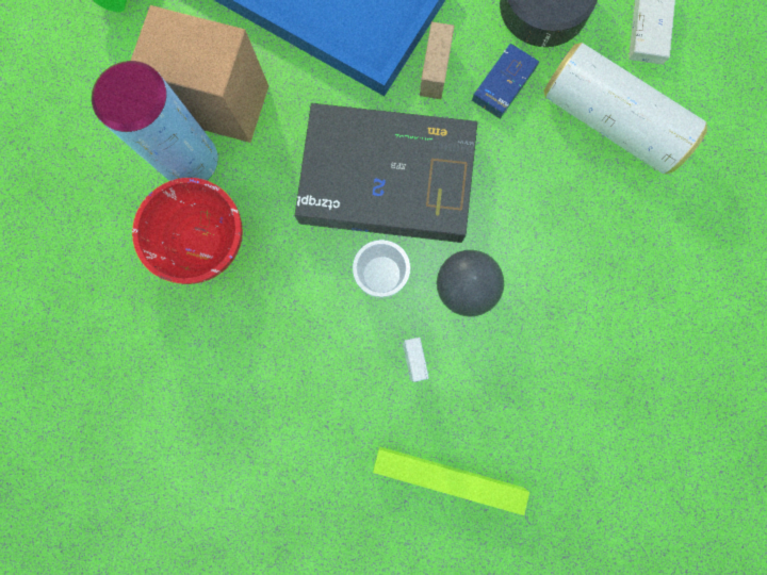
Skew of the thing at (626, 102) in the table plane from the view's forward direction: 51 degrees
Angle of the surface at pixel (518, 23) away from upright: 1 degree
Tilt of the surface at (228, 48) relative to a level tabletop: 0 degrees
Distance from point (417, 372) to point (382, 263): 119 millimeters
